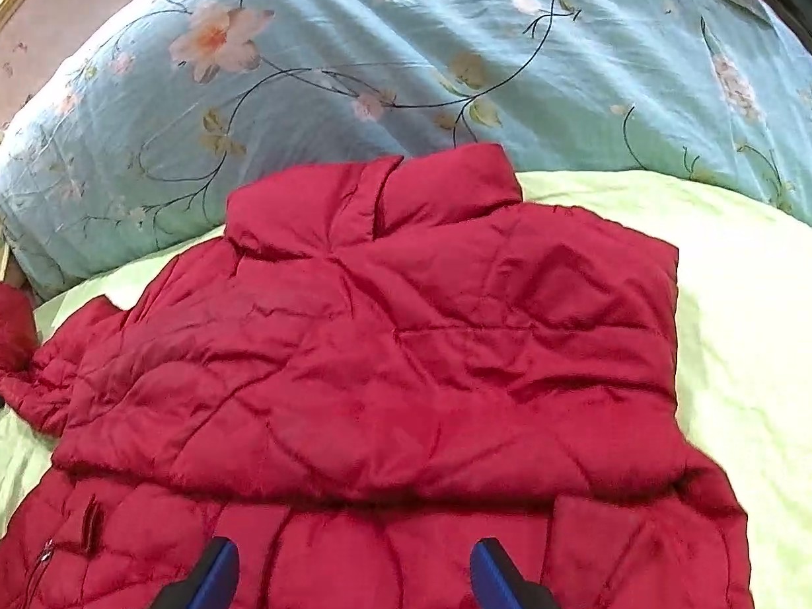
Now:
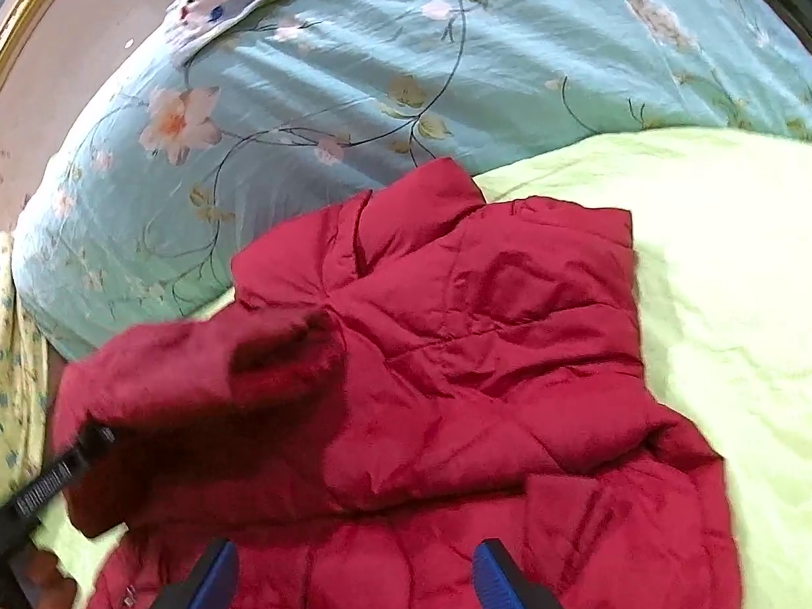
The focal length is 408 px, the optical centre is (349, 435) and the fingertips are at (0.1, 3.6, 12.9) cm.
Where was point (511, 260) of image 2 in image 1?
[566, 260]
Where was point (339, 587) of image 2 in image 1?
[308, 584]
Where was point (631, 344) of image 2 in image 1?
[670, 379]
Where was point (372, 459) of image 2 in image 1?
[370, 444]
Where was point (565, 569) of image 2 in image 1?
[593, 607]
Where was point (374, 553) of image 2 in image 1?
[355, 551]
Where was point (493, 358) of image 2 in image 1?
[525, 359]
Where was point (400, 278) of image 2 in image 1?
[435, 250]
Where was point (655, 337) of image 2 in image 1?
[683, 379]
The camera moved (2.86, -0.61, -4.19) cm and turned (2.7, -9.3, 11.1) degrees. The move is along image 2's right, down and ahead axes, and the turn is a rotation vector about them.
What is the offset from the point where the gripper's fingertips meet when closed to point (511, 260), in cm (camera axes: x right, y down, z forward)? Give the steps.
Same point in image 1: (566, 260)
Lens distortion: too large to triangulate
Estimated depth ≈ 20.0 cm
Right of the camera ≈ 9.0 cm
Down from the camera ≈ -9.8 cm
From the fingertips = (right, down, depth) - fingertips = (9.0, -9.8, 20.0) - (0.1, 3.6, 12.9) = (8.9, -13.4, 7.1) cm
Would the fingertips close on that exact spot? no
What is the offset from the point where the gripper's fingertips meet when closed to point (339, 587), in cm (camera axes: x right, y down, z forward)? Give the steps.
Same point in image 1: (308, 584)
Lens distortion: small
Without the rotation = (308, 584) rotated by (-2.7, 9.3, -11.1) degrees = (406, 605)
Shift in x = 406 - 339 = 67 px
Pixels from centre = 406 - 349 = 57 px
Depth = (focal length · move right - pixels from centre · move ahead) / shift = (408 · 2.86 - 57 · (-4.19)) / 67 = (1166.88 - (-238.83)) / 67 = 1405.71 / 67 = 21.0 cm
Right of the camera ≈ -0.5 cm
Down from the camera ≈ 8.2 cm
From the fingertips = (right, down, depth) - fingertips = (-0.5, 8.2, 21.0) - (0.1, 3.6, 12.9) = (-0.6, 4.6, 8.1) cm
Would the fingertips close on that exact spot? no
